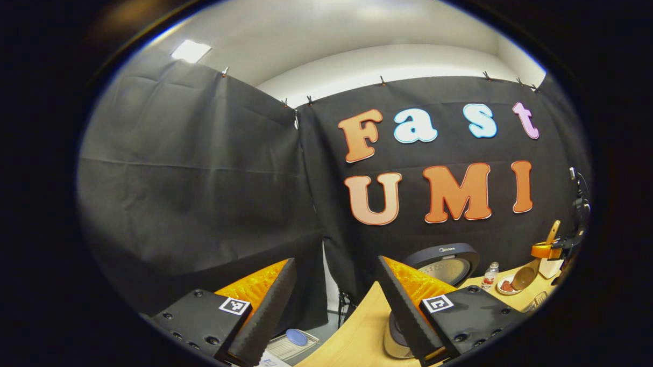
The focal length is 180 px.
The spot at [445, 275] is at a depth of 13 in.
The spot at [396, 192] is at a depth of 33 in.
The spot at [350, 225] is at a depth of 42 in.
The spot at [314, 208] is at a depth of 44 in.
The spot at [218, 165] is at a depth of 22 in.
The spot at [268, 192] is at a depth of 31 in.
